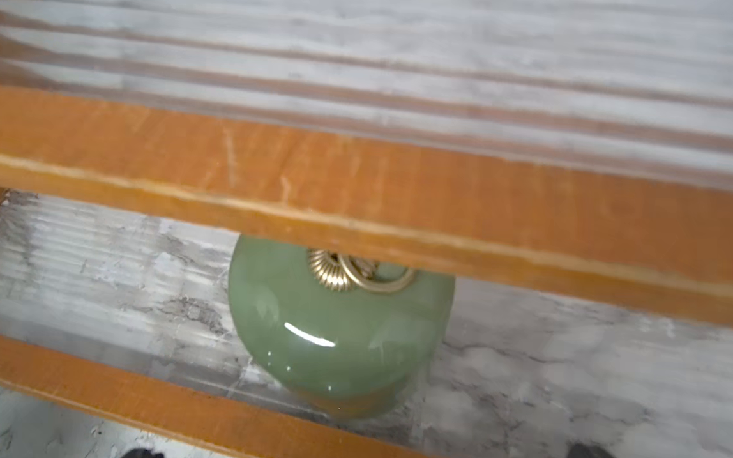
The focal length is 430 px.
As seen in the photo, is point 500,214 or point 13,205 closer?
point 500,214

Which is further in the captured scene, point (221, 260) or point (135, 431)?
point (221, 260)

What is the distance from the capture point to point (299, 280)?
0.125m

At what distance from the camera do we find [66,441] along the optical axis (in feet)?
0.669

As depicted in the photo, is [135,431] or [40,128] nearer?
[40,128]

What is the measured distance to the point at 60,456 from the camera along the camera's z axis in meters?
0.201

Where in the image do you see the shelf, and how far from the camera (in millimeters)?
(334, 168), 76 millimeters

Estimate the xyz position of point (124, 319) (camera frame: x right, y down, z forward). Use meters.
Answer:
(-0.132, 0.046, 0.228)

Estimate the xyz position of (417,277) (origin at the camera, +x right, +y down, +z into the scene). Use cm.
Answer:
(1.5, 1.3, 12.4)

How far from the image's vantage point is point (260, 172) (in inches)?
2.97

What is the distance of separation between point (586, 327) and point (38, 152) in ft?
0.736

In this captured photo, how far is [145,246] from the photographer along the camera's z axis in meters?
0.246

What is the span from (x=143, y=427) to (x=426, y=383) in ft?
0.426

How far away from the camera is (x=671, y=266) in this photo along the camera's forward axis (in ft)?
0.209

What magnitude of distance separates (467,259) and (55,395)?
214 mm

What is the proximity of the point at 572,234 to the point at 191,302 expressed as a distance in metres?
0.210

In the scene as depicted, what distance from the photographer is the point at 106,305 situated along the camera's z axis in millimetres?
232

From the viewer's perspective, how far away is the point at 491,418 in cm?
19.9
